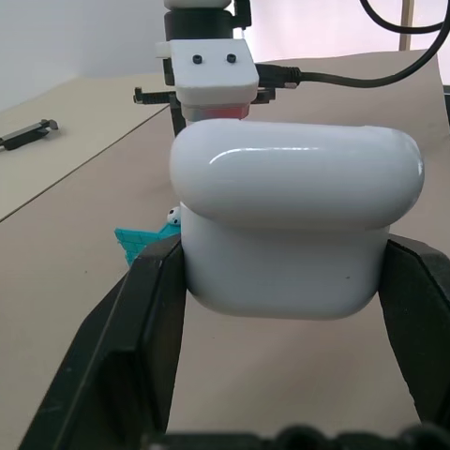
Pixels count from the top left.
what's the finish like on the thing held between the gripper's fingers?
smooth and glossy

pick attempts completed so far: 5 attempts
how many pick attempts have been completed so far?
5 attempts

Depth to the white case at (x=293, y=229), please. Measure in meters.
0.076 metres

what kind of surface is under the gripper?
it's a plain, flat tan or light brown surface, like a covered table.

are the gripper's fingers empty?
no, they're holding a white object.

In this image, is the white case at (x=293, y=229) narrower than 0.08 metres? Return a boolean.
true

